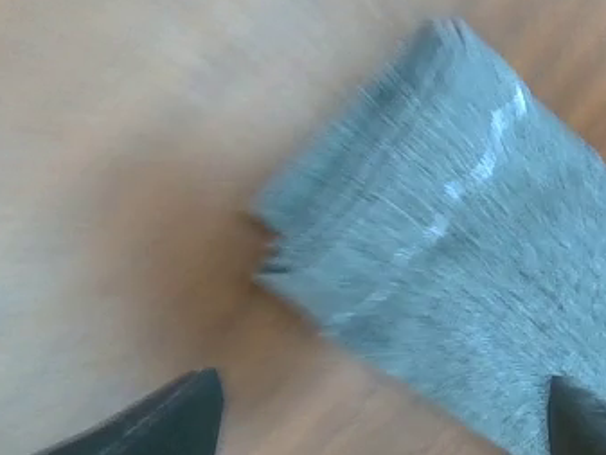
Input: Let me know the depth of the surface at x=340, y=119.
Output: about 0.206 m
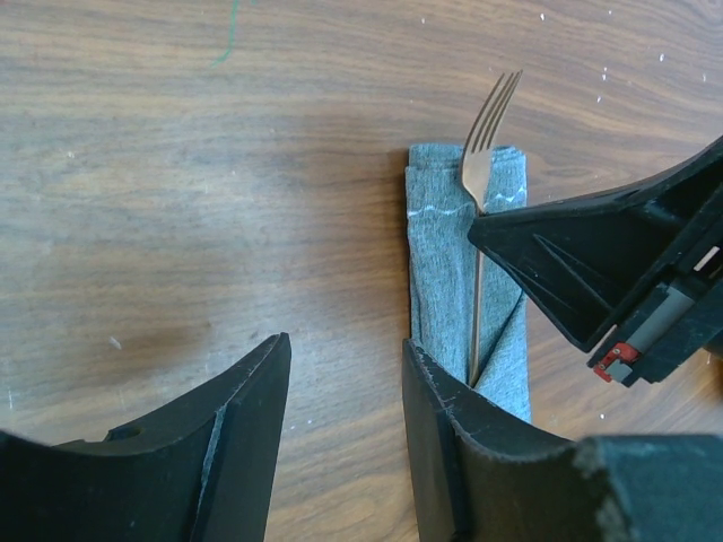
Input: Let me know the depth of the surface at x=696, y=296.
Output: about 0.146 m
